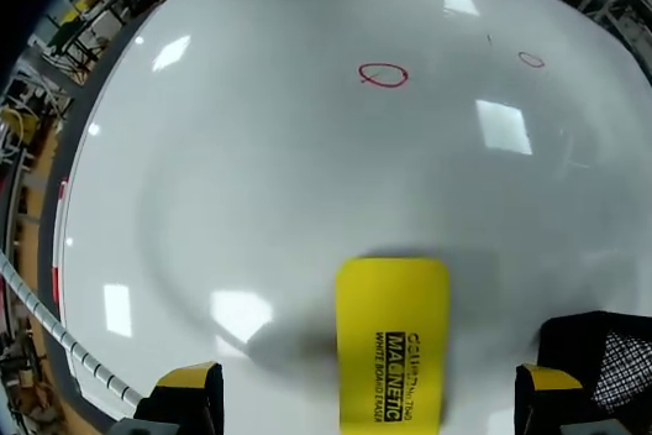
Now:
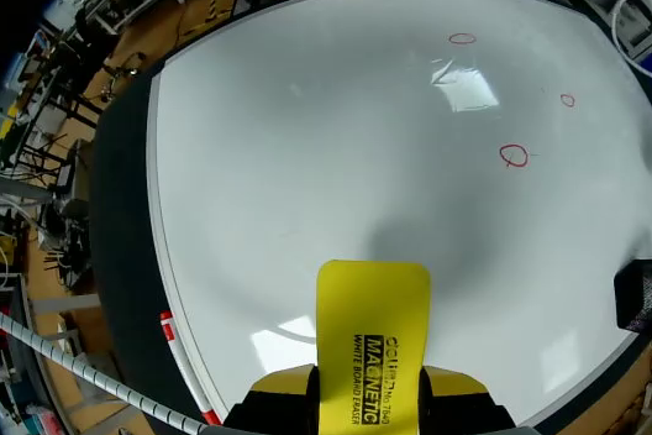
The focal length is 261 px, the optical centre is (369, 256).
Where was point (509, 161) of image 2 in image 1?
[368, 78]
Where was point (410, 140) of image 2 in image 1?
[258, 52]
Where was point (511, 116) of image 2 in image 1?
[408, 42]
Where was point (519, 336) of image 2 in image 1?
[279, 321]
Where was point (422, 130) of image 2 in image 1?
[277, 45]
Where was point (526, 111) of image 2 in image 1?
[440, 44]
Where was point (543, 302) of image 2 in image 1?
hidden
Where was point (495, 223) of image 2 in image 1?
[299, 138]
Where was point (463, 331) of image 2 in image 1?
[202, 266]
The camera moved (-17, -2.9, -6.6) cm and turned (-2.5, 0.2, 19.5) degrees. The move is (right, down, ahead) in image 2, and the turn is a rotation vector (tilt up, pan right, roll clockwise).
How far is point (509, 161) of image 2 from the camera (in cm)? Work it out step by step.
In image 1: (368, 78)
Lens distortion: too large to triangulate
Depth ≈ 20.4 cm
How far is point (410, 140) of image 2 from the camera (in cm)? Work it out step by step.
In image 1: (258, 52)
Lens distortion: too large to triangulate
Depth ≈ 20.2 cm
